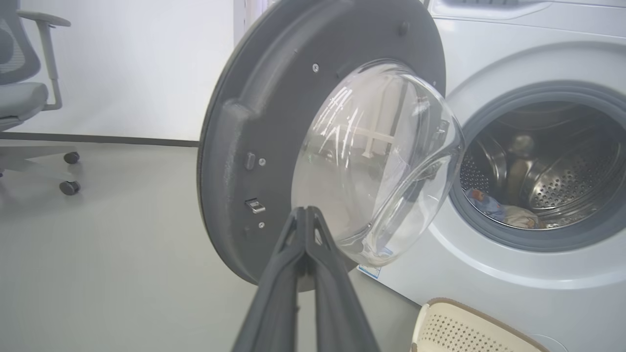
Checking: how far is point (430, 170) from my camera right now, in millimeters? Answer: 297 millimeters
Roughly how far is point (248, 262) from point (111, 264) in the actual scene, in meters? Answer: 0.695 meters
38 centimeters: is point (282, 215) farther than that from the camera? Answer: no
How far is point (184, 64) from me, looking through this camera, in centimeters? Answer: 124.0 centimeters
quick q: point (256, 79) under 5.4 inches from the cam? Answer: no
